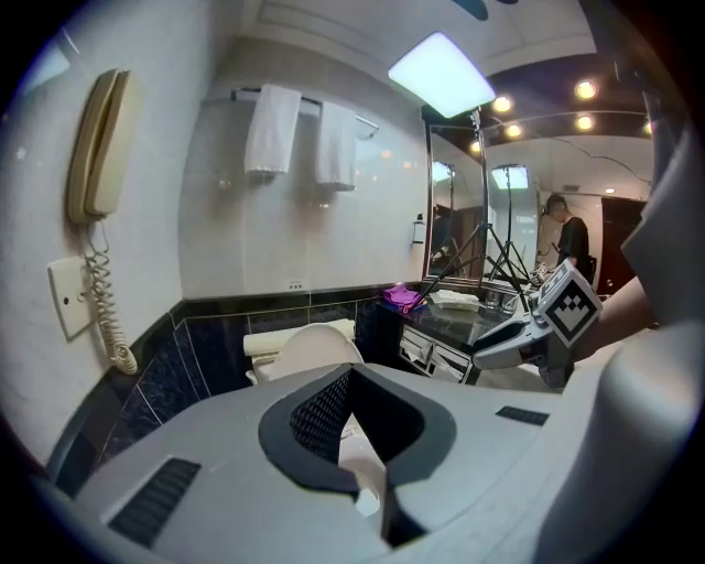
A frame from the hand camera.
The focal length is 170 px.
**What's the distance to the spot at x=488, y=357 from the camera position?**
0.189 m

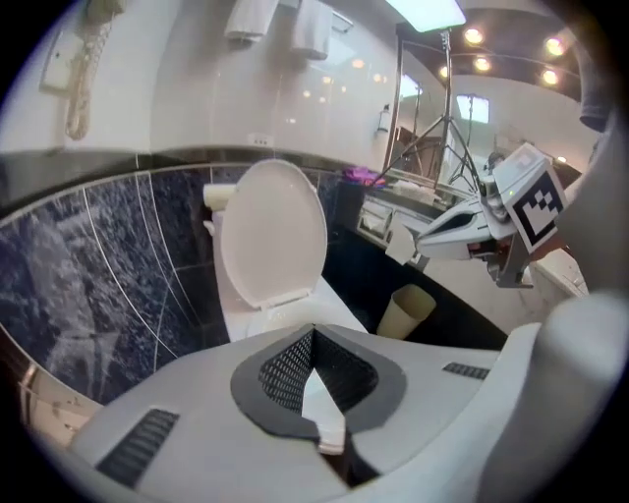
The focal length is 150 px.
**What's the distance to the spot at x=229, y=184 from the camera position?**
0.499 m

